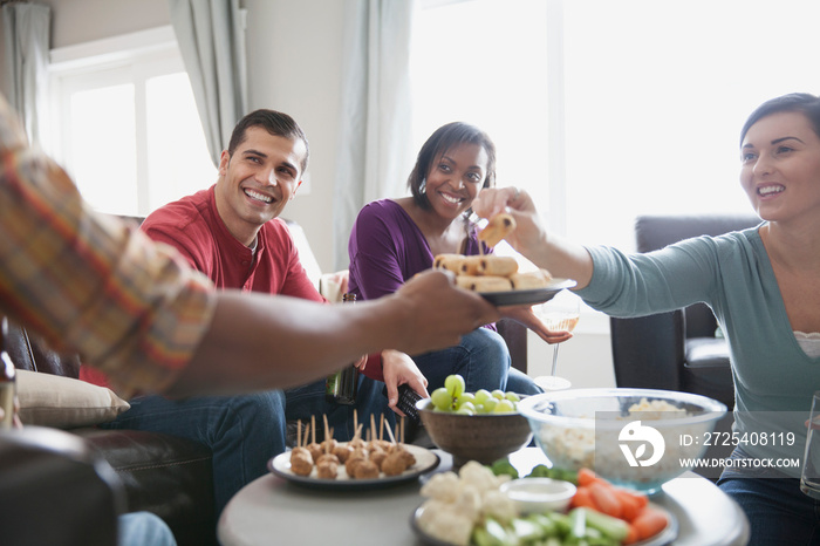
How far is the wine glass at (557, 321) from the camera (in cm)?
222.9
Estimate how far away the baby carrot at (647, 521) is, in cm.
87.3
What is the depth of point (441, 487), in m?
0.917
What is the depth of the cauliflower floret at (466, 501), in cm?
86.5
